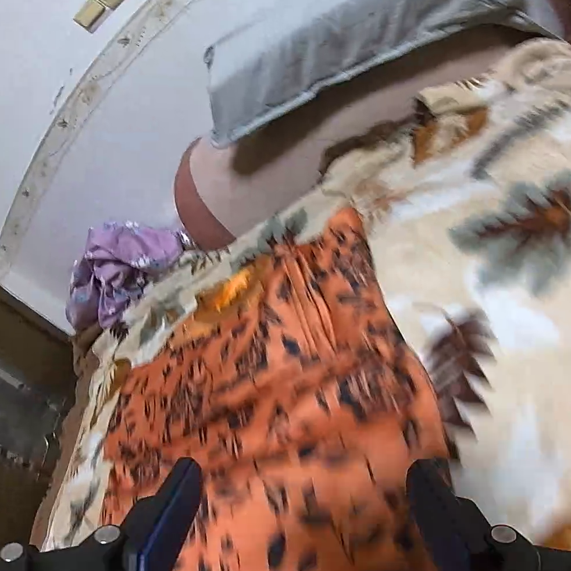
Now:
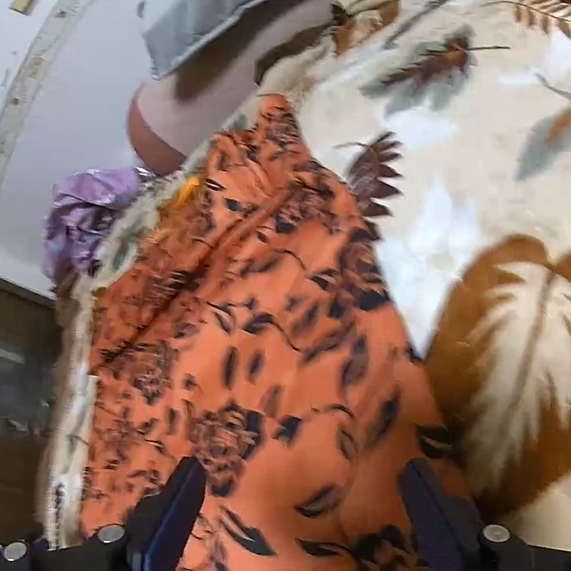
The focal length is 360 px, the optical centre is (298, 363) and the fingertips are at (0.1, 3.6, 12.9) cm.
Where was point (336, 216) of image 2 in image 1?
[417, 425]
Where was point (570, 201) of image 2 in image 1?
out of view
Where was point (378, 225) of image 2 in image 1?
[459, 449]
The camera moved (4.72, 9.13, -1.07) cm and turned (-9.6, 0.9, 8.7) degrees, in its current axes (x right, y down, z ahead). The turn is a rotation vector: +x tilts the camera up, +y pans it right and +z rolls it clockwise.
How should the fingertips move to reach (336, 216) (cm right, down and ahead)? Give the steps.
Same point in image 1: (417, 425)
Lens distortion: too large to triangulate
Estimated depth ≈ 22.7 cm
Right of the camera ≈ 2.6 cm
Down from the camera ≈ -9.9 cm
From the fingertips = (right, down, depth) − fingertips = (2.6, -9.9, 22.7) − (0.1, 3.6, 12.9) = (2.5, -13.5, 9.8) cm
Is that point where the fingertips would close? no
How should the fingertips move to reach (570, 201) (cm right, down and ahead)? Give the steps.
Same point in image 1: out of view, so can't triangulate
Estimated depth ≈ 12.7 cm
Right of the camera ≈ 13.6 cm
Down from the camera ≈ -8.1 cm
From the fingertips = (right, down, depth) − fingertips = (13.6, -8.1, 12.7) − (0.1, 3.6, 12.9) = (13.5, -11.7, -0.2) cm
Is that point where the fingertips would close? no
